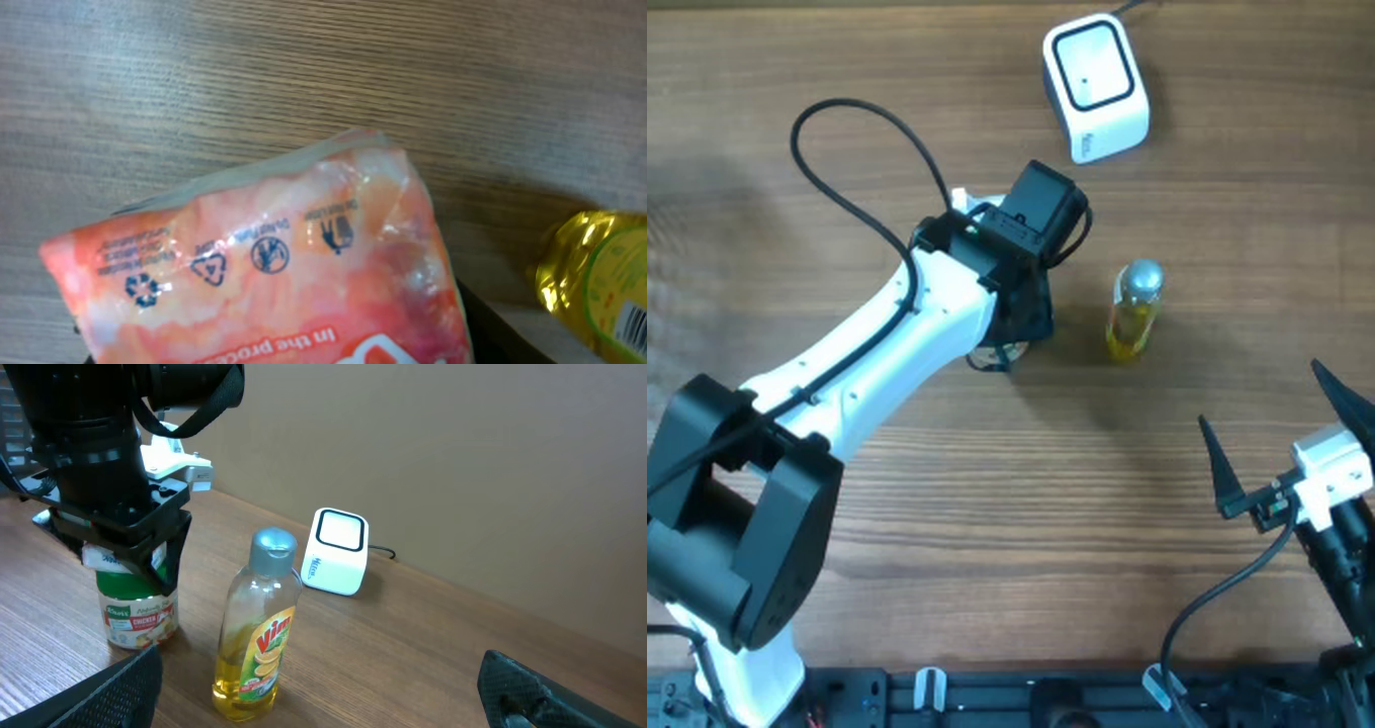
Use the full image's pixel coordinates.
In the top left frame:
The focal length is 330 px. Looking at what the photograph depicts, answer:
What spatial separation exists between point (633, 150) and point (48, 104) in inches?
10.84

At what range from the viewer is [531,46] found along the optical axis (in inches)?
5.78

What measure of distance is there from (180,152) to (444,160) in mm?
125

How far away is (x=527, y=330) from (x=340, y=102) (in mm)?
152

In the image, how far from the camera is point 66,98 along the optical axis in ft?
0.489

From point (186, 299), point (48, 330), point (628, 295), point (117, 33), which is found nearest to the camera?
point (186, 299)

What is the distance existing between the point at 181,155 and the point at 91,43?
62mm

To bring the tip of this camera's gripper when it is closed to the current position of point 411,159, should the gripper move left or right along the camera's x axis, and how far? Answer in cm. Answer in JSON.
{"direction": "right", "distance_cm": 4.2}

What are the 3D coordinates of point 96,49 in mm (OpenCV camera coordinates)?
(-102, -60, 146)

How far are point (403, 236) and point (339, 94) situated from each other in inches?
4.09

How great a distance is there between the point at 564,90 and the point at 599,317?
9.9 centimetres

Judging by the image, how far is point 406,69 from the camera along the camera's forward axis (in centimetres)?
14.8

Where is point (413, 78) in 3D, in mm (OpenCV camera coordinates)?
(41, -48, 149)

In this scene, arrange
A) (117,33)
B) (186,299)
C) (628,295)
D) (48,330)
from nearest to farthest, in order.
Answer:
(186,299) → (628,295) → (117,33) → (48,330)

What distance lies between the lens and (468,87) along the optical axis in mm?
150

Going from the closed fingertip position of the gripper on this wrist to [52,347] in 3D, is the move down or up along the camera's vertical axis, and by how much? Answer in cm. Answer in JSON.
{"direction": "down", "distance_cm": 5.2}

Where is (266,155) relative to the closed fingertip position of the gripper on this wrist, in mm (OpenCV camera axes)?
(-26, -47, 58)

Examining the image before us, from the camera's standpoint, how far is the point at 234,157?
0.154m

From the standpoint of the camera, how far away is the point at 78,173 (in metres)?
0.155

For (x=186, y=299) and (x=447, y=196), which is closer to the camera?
(x=186, y=299)

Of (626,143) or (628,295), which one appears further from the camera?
(626,143)

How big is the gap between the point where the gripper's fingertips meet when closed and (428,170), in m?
0.088

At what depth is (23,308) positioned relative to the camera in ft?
0.543

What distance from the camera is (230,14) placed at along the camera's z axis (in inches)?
5.67

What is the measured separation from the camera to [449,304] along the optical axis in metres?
0.060

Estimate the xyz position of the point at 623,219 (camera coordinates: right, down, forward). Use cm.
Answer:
(13.0, 1.6, 14.0)

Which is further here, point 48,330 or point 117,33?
point 48,330
